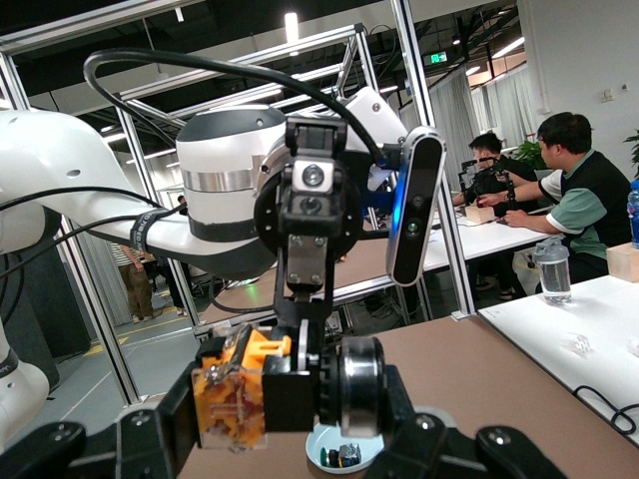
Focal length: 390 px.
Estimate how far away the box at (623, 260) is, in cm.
125.9
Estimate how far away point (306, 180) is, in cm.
19.0
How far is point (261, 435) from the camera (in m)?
0.128
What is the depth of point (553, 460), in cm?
65.7
